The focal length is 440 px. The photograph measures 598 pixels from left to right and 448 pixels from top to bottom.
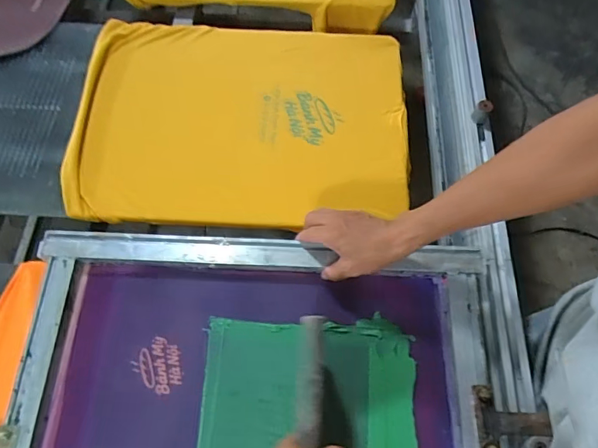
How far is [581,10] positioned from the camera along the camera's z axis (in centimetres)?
184.0

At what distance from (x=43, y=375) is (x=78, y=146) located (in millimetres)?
345

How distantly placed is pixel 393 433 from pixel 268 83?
1.858 feet

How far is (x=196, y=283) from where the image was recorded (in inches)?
23.88

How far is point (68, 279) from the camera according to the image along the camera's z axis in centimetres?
58.1

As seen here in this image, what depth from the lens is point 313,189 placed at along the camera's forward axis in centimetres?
68.2

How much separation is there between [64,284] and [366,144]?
19.36 inches

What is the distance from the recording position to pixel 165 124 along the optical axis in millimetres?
702

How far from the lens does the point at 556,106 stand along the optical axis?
1.794 m

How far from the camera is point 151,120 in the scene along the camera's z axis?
2.307ft

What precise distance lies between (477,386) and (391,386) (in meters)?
0.102

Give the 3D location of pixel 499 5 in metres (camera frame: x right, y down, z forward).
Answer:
(0.827, -0.901, 1.810)

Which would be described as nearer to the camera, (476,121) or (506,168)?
(506,168)

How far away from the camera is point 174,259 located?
0.593 metres

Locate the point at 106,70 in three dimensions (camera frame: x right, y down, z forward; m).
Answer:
(-0.318, -0.255, 0.729)

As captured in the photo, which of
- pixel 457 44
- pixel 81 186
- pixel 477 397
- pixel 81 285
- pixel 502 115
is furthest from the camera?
pixel 502 115

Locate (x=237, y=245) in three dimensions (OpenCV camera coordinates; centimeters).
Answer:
(-8.4, 3.0, 60.4)

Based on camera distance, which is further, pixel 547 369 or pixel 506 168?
pixel 547 369

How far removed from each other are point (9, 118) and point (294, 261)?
0.528 meters

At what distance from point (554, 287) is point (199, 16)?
127.5 cm

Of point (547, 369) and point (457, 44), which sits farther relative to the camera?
point (457, 44)

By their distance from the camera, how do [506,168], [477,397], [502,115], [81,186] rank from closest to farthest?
1. [506,168]
2. [477,397]
3. [81,186]
4. [502,115]

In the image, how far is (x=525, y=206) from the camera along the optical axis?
0.454 meters
